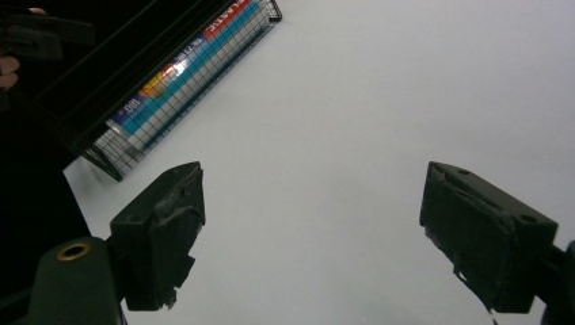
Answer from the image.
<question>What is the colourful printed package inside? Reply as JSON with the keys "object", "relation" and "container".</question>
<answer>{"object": "colourful printed package", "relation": "in", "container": "black wire basket"}</answer>
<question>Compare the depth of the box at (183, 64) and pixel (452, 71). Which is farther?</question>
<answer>The box at (183, 64) is deeper.</answer>
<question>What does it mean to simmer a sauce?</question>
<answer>Cook it gently just below boiling.</answer>
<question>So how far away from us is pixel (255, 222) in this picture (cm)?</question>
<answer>Its depth is about 26.3 centimetres.</answer>
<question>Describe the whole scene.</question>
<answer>A two-fingered black gripper is held open above a mostly bare white surface. In the upper left, a black wire holder contains a colourful printed package with blue, red and yellow on it. The far left of the view is very dark.</answer>
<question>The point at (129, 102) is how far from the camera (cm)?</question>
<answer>I'd estimate 38.9 centimetres.</answer>
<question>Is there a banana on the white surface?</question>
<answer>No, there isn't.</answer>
